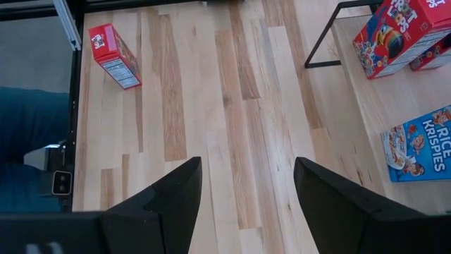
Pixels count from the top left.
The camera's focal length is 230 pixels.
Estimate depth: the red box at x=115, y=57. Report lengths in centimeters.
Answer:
Estimated at 41 centimeters.
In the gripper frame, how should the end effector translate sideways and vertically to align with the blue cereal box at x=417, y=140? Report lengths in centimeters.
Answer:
It's 21 centimeters right and 5 centimeters down in the gripper's frame.
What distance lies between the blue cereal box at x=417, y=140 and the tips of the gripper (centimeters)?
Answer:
Close to 26 centimeters.
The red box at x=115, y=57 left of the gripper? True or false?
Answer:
true
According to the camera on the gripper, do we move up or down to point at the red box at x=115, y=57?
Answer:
Looks like up.
